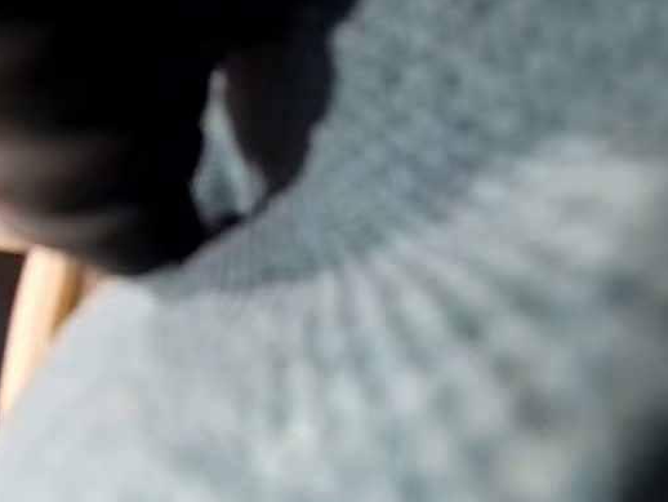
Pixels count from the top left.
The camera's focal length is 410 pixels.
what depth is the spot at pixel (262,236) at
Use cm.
7.3 cm.
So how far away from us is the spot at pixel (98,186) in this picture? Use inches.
2.3 in.
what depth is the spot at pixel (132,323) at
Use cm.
7.1 cm.
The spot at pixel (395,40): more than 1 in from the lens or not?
Yes.
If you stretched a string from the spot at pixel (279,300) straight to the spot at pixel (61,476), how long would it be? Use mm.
46 mm.
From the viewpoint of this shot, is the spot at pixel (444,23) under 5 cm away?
No.
